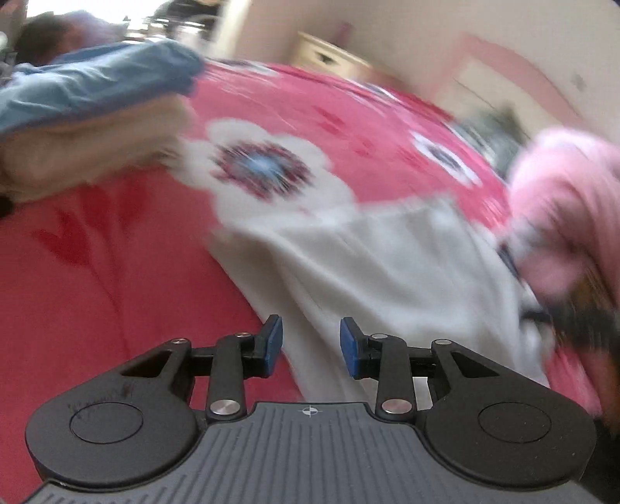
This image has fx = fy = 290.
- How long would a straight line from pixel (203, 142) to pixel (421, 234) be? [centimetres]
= 30.4
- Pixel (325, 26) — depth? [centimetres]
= 139.1
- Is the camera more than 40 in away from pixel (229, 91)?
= Nope.
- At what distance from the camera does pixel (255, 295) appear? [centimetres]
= 21.5
